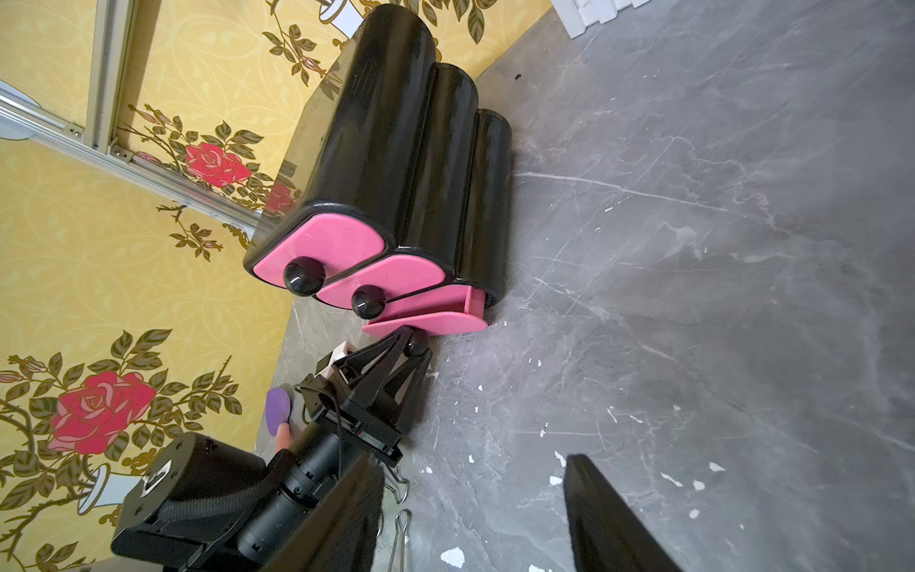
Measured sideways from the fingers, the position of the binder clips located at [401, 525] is 2.4 inches left.
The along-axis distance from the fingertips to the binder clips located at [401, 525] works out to 4.5 inches.
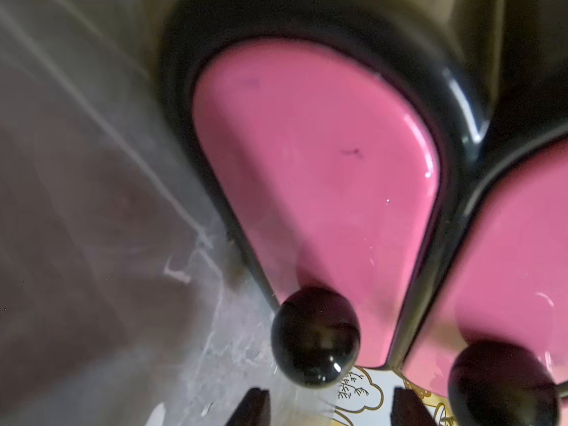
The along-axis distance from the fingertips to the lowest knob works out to 0.6 inches.
